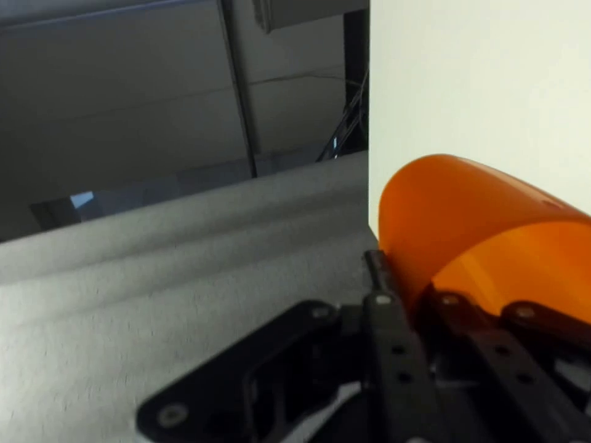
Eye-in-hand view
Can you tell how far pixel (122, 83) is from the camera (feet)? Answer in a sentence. The depth is 6.8 feet.
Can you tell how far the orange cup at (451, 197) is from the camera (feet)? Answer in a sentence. The depth is 0.5 feet.
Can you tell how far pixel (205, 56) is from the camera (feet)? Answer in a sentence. The depth is 6.9 feet.
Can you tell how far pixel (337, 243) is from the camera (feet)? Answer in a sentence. The depth is 4.6 feet.
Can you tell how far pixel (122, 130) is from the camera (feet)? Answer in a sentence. The depth is 7.2 feet.
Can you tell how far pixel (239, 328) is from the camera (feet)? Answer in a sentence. The depth is 4.1 feet.
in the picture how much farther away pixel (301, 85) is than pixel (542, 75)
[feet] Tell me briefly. 6.0 feet more distance.
